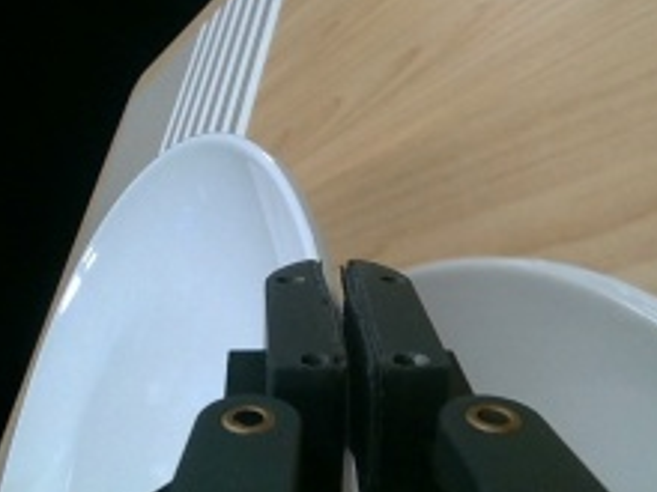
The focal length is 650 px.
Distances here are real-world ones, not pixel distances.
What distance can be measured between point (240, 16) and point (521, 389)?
0.429 metres

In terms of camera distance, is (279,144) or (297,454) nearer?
(297,454)

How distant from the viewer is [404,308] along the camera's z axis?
0.296 feet

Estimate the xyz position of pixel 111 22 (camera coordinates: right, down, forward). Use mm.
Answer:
(-384, -396, 1139)

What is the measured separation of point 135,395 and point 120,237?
2.23 inches

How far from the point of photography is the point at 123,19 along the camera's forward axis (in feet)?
3.772

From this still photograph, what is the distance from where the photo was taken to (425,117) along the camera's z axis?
254 millimetres

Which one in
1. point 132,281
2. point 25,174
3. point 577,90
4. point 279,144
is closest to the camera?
point 577,90

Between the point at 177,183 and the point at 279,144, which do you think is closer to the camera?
the point at 177,183

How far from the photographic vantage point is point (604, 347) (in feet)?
0.439

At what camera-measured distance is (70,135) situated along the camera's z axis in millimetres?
1100

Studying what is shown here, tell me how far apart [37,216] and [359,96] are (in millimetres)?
925

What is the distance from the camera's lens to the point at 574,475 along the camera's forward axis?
0.202 ft

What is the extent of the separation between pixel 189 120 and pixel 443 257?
335 millimetres

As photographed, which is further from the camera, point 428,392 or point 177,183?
point 177,183

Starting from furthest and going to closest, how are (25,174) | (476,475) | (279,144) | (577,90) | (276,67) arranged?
(25,174), (276,67), (279,144), (577,90), (476,475)

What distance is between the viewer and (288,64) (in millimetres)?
388

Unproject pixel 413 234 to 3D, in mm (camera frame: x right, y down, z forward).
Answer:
(29, -4, 229)

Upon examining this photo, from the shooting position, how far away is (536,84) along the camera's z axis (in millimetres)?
213

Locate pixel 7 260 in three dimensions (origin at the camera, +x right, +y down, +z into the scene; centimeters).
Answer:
(-53.9, 2.4, 105.0)

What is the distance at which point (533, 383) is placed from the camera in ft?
0.490

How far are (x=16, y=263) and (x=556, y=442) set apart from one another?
1133mm

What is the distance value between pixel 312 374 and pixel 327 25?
1.055ft
